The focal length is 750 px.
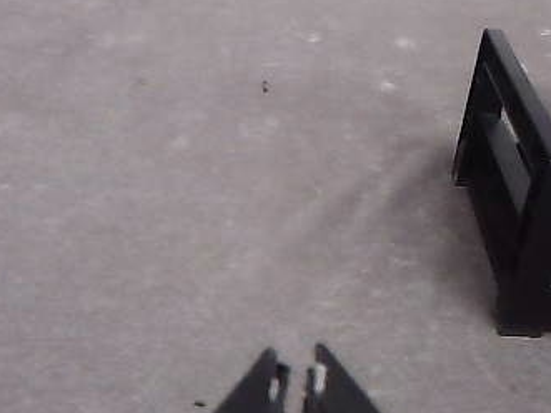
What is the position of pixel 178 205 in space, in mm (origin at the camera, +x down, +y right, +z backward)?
(0, -46, -362)

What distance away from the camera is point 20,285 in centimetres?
31.0

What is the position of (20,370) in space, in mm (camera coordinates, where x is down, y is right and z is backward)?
(58, -90, -273)

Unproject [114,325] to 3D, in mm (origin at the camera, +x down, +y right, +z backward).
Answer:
(46, -62, -293)

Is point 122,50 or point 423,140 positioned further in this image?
point 122,50

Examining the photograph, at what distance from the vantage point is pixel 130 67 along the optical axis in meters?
0.488

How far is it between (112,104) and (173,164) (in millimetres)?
77

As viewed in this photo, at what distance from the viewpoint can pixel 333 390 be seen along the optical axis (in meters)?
0.107

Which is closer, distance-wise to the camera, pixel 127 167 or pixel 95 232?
pixel 95 232

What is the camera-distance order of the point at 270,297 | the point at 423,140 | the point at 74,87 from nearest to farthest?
the point at 270,297 → the point at 423,140 → the point at 74,87

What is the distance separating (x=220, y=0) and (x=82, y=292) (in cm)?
35.4

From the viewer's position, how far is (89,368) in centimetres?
27.5

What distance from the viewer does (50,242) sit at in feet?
1.096

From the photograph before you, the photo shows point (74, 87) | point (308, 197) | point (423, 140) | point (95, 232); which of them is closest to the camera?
point (95, 232)

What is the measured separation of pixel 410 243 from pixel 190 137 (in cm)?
14.2

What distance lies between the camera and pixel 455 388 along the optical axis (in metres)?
0.273

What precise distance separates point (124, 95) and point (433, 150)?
0.611 ft

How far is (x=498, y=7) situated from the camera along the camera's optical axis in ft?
2.008

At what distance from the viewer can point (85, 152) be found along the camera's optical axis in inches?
15.70

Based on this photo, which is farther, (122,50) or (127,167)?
(122,50)

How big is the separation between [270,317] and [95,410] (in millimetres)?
75

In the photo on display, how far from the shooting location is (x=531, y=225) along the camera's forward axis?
0.271 m

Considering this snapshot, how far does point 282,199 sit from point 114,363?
0.414 ft
